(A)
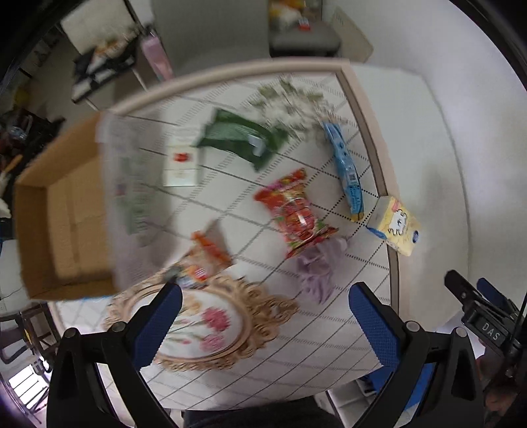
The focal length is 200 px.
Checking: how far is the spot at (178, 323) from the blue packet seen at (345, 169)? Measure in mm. 366 mm
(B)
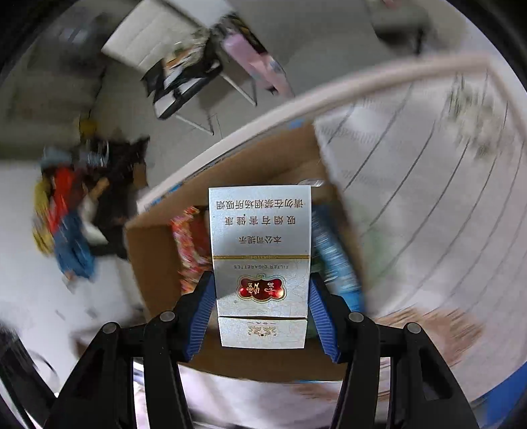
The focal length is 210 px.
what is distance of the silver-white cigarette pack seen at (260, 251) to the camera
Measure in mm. 102 mm
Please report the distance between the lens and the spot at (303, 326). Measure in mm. 101 mm
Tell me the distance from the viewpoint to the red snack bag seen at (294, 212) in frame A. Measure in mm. 271 mm
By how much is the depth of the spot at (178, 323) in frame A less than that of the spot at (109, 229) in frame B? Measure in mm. 1165 mm
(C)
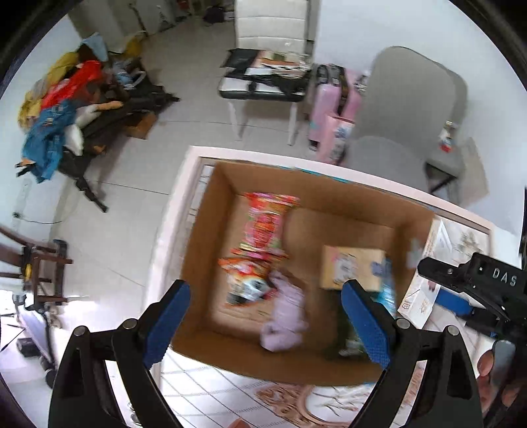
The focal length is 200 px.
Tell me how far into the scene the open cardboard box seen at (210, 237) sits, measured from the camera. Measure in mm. 283 mm
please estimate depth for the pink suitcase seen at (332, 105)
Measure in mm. 790 mm
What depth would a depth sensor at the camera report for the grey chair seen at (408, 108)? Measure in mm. 516 mm
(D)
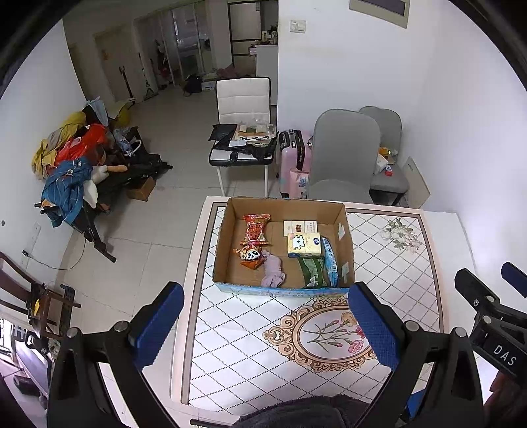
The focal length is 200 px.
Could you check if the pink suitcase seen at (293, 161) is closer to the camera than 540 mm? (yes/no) no
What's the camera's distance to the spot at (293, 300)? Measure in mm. 515 mm
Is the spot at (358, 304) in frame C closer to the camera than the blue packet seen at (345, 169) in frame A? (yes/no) yes
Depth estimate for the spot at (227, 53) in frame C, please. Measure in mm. 1557 mm
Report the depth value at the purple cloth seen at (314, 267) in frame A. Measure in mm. 266 mm
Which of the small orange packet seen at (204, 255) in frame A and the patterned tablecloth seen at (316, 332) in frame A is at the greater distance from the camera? the patterned tablecloth
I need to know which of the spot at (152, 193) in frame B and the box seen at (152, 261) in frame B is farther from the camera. the spot at (152, 193) in frame B
